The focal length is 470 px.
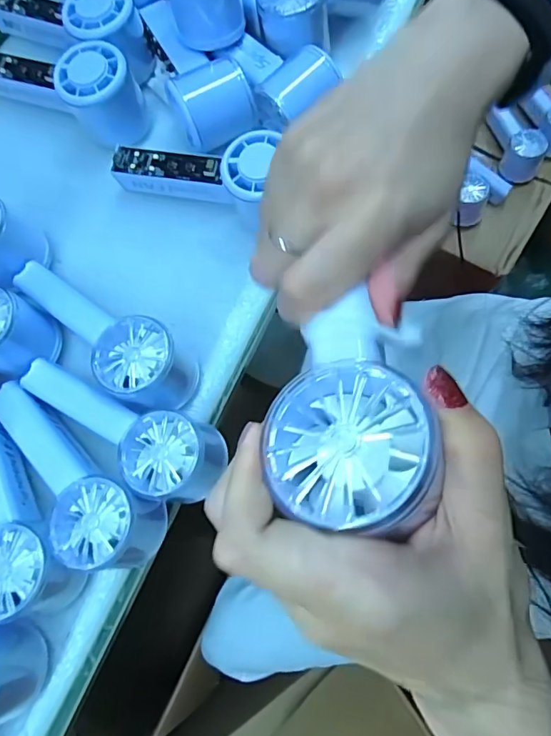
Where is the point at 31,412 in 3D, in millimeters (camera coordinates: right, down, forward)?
(-171, 31, 340)

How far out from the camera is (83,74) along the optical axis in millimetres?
359

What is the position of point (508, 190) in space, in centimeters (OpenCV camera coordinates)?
(36.4, -27.8, 72.1)

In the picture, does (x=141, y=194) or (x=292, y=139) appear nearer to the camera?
(x=292, y=139)

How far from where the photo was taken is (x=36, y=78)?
1.277 ft

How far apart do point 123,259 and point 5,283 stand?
88 mm

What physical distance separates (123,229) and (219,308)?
0.11 m

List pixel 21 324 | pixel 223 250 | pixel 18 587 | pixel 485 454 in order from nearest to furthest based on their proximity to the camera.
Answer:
pixel 485 454
pixel 18 587
pixel 21 324
pixel 223 250

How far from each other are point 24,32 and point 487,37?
1.378 ft

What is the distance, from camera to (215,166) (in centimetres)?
35.8

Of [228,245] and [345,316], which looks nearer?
[345,316]

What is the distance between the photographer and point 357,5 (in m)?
0.40

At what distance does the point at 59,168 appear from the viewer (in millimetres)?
397

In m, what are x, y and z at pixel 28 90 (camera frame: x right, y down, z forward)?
(-0.204, -0.230, 0.392)

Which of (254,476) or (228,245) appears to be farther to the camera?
(228,245)

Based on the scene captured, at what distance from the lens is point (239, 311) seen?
14.94 inches

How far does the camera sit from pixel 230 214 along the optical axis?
0.38m

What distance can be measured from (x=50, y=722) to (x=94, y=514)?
151 millimetres

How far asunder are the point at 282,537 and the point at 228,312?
0.868 feet

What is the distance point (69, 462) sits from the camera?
0.33 m

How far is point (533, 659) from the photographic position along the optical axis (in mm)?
159

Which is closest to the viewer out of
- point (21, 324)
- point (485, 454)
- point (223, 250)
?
point (485, 454)

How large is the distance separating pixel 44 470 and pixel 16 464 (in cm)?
3.1
